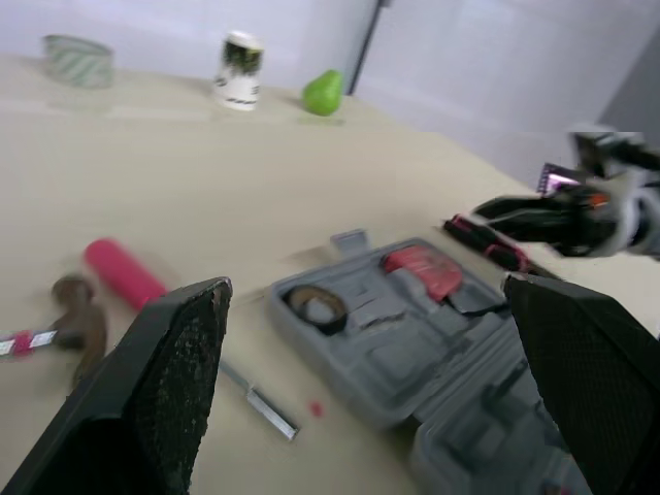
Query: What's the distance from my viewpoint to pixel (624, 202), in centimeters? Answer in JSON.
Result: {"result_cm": 28.9}
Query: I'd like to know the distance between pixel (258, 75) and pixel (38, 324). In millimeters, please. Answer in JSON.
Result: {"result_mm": 555}
